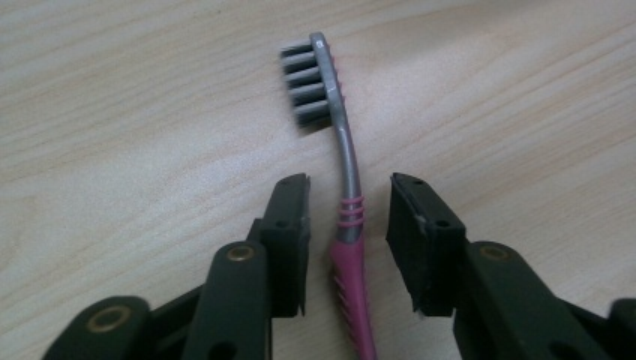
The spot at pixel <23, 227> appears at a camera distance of eleven centimetres.
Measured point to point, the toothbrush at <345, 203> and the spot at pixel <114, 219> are eight centimetres apart.
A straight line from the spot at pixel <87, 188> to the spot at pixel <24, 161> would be two centimetres long.
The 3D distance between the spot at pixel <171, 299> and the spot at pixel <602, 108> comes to seventeen centimetres.
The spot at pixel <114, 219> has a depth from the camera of eleven centimetres.
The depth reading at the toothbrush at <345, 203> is eleven centimetres.
